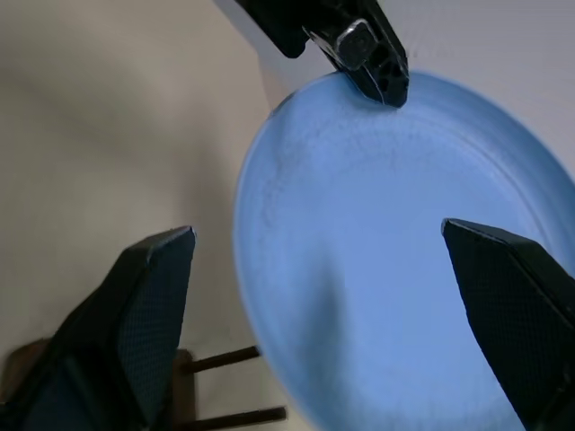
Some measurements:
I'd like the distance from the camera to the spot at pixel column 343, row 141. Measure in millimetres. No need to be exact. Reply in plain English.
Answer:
That's 186 mm.
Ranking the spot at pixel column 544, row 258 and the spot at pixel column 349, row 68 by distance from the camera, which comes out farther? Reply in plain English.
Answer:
The spot at pixel column 349, row 68, by depth.
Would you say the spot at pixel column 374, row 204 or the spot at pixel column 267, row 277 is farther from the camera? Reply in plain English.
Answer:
I'd go with the spot at pixel column 374, row 204.
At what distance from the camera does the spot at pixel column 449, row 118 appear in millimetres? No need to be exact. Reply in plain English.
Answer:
Around 197 mm.
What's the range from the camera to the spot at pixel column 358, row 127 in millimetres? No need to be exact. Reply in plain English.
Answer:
Approximately 192 mm.
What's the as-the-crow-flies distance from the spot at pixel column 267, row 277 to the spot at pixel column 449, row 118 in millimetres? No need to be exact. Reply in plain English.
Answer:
I'd say 138 mm.
